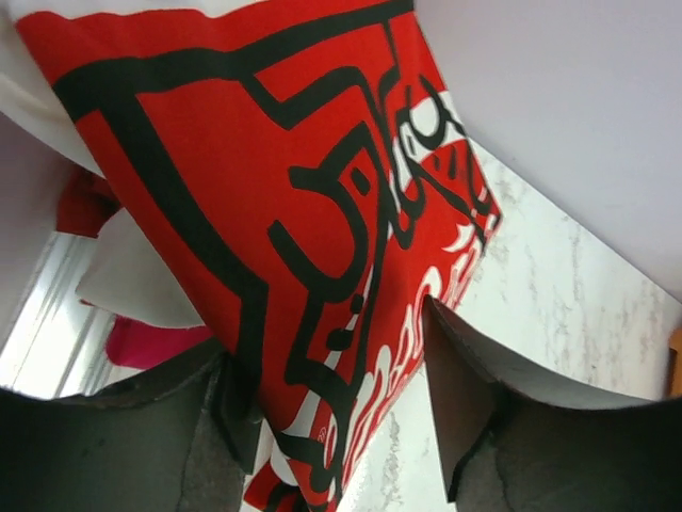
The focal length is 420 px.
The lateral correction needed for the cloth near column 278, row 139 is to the left.
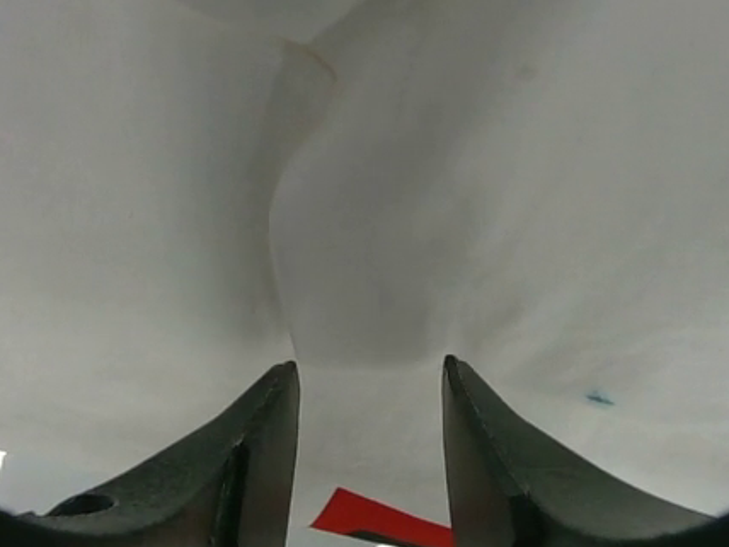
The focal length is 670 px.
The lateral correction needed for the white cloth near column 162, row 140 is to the left.
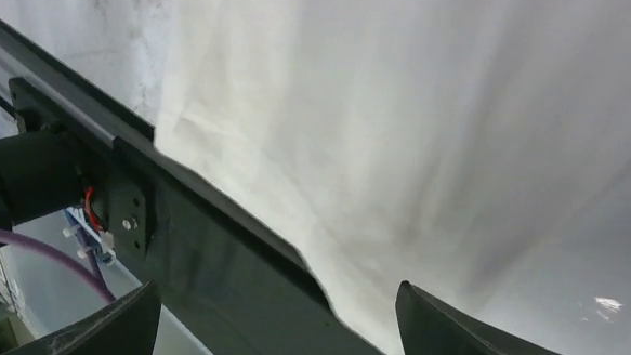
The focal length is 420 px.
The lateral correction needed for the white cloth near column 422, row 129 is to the right.
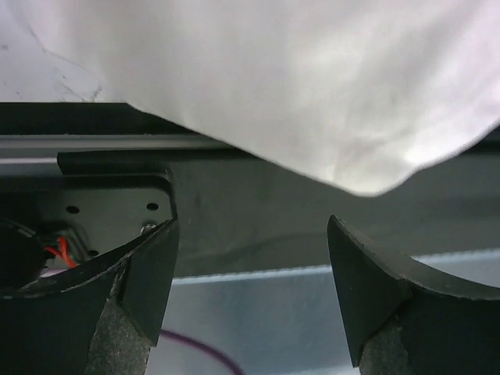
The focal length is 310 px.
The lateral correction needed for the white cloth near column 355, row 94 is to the right.
